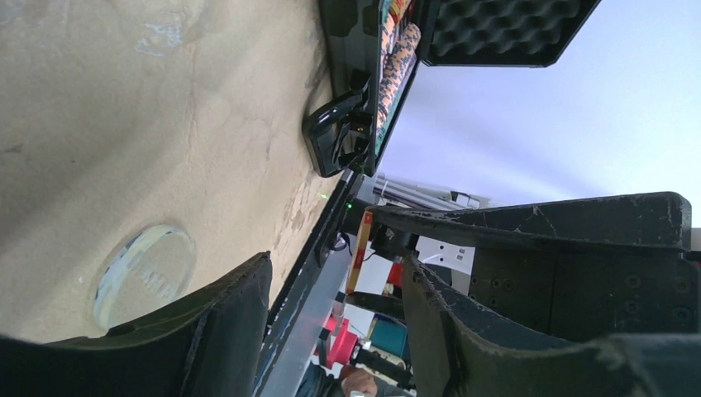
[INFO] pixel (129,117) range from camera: 136mm
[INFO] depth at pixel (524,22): 510mm
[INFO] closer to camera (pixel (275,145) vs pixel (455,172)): pixel (275,145)
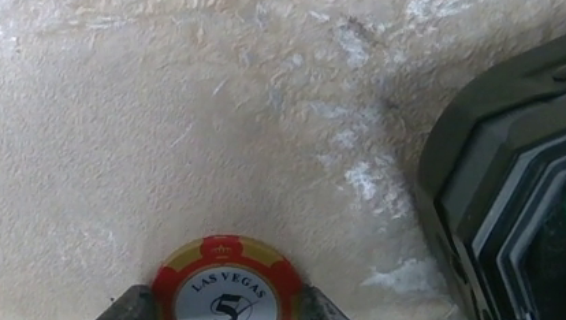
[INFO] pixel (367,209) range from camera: 144mm
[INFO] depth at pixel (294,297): 148mm
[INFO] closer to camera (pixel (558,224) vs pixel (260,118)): pixel (558,224)
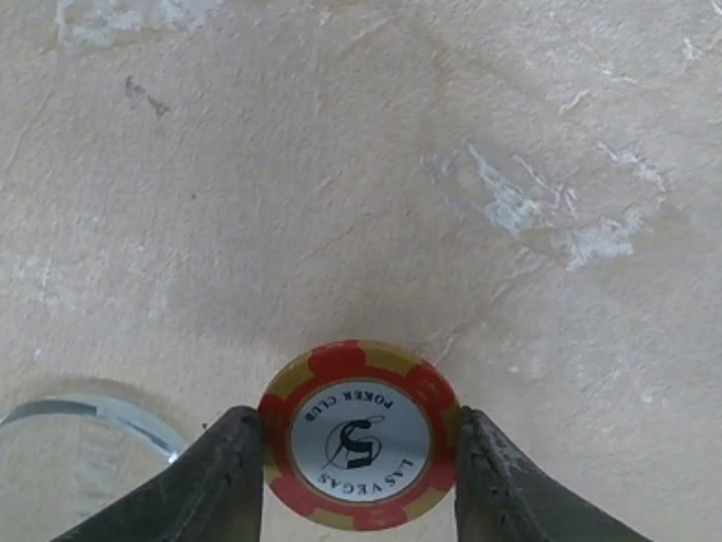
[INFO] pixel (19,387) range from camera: 179mm
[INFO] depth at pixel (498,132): 155mm
